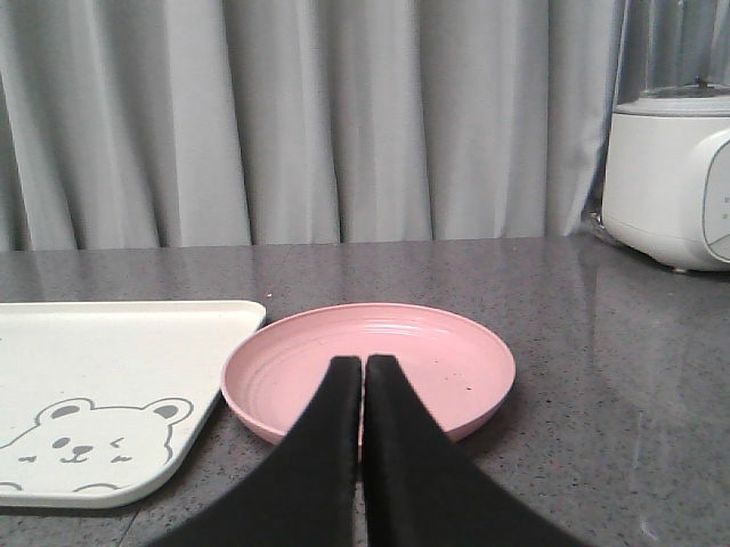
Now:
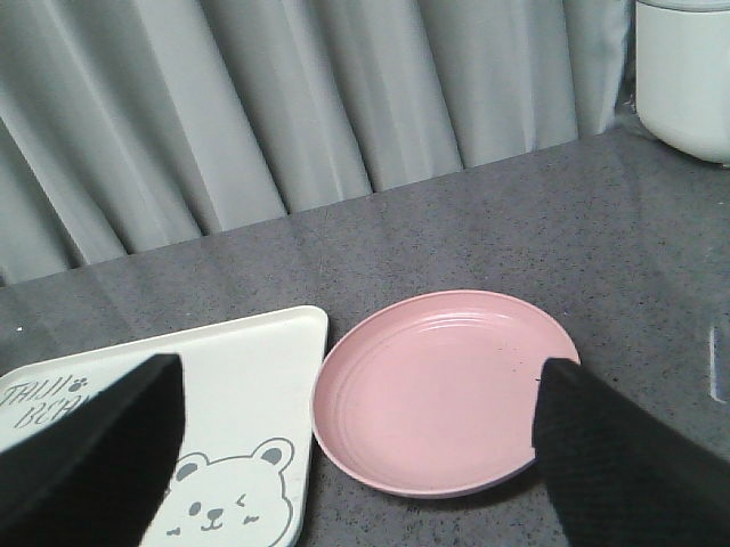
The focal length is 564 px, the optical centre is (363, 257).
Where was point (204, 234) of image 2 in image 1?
[162, 246]
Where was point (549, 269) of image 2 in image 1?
[498, 315]
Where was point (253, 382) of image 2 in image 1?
[169, 353]
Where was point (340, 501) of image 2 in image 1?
[228, 459]
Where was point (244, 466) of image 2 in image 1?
[132, 415]
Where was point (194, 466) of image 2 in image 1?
[75, 409]
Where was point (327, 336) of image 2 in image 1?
[260, 326]
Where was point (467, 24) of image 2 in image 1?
[460, 107]
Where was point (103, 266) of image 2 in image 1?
[48, 253]
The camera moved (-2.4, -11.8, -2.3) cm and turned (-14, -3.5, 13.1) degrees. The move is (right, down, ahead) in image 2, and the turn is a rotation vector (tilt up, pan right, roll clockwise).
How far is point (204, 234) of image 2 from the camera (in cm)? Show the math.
Match in image 1: (162, 246)
Lens distortion: small
Without the rotation = (162, 246) rotated by (14, 3.5, -13.1) degrees = (182, 151)
Parallax in y = 151 − 234 = -83 px
Pixels from centre = 151 − 257 = -106 px
Depth = (focal length × move down − pixels from centre × move ahead) ÷ parallax = (564 × (-11.8) − (-106) × (-2.3)) ÷ (-83) = (-6655.2 − 243.8) ÷ (-83) = -6899 ÷ (-83) = 83.1 cm
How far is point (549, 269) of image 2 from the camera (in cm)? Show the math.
Match in image 1: (498, 315)
Lens distortion: small
Without the rotation = (498, 315) rotated by (14, 3.5, -13.1) degrees = (531, 140)
Parallax in y = 140 − 269 = -129 px
Pixels from centre = 140 − 257 = -117 px
Depth = (focal length × move down − pixels from centre × move ahead) ÷ parallax = (564 × (-11.8) − (-117) × (-2.3)) ÷ (-129) = (-6655.2 − 269.1) ÷ (-129) = -6924.3 ÷ (-129) = 53.7 cm
